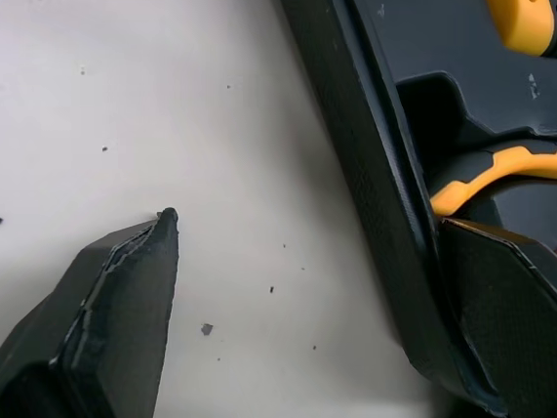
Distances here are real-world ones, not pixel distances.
The distance separating the point at <349, 364> and the point at <14, 0> is roughly 0.14 metres.
The estimated depth of the point at <349, 364> from the camera is 0.12 metres.
The camera sees the point at <545, 188> at a depth of 0.12 metres.
The picture puts the point at <365, 117> at a depth of 0.10 metres.
From the point at <365, 117> to the point at <545, 188> it is 0.07 metres.
Looking through the camera, the point at <298, 294> is about 0.11 metres away.
Looking through the camera, the point at <14, 0> is about 0.10 metres away.
In the real scene, the point at <298, 294> and the point at <383, 321> are separated by 0.03 metres, point to point.
